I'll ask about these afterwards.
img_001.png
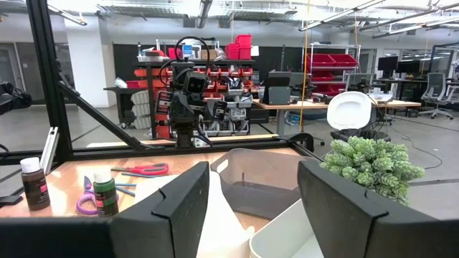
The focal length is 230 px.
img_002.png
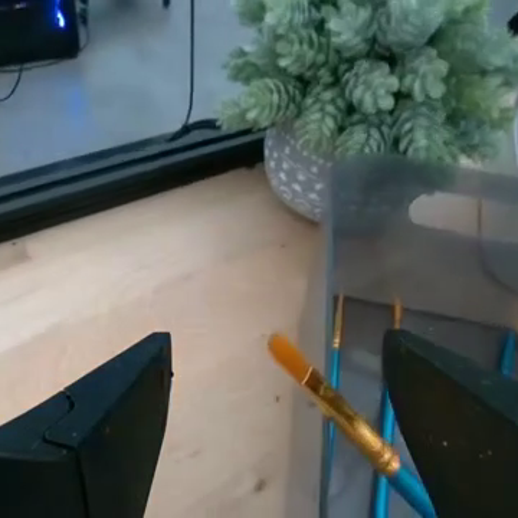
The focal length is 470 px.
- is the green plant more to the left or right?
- right
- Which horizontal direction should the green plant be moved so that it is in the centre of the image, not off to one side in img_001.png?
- left
